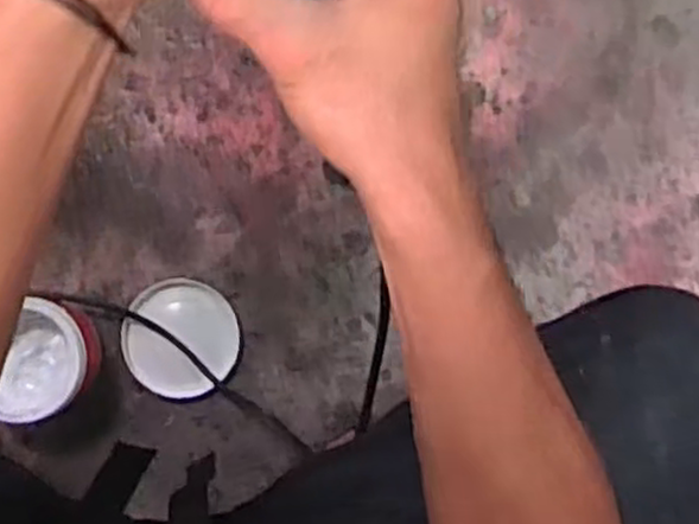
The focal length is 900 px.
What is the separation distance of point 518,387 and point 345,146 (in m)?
0.13

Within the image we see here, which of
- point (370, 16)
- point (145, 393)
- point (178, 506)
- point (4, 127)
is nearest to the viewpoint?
point (4, 127)

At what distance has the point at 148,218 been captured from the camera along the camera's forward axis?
0.86 m

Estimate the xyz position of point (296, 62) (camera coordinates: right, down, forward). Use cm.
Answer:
(-2.1, -7.9, 36.0)

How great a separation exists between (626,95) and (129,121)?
1.567 ft

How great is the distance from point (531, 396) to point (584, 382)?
3.88 inches

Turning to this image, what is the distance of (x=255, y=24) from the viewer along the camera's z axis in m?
0.35

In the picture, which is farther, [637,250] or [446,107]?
[637,250]

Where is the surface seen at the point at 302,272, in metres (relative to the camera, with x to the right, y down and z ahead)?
(-0.045, 0.010, 0.856)

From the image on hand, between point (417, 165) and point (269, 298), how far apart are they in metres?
0.50

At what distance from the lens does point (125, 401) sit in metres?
0.84

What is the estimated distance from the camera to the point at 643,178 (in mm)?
882

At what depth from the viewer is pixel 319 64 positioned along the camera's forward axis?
35.9 cm

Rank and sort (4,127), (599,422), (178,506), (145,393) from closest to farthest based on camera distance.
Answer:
(4,127) → (599,422) → (178,506) → (145,393)

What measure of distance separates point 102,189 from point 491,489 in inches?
22.43

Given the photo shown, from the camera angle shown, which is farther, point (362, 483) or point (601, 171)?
point (601, 171)

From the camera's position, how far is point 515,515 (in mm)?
400

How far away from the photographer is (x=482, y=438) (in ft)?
1.29

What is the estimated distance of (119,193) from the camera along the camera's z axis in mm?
856

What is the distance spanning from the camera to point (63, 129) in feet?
1.13

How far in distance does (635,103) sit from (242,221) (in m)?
0.40

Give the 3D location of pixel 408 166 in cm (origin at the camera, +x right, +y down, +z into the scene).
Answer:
(2.4, -3.9, 36.9)

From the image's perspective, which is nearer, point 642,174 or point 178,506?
point 178,506
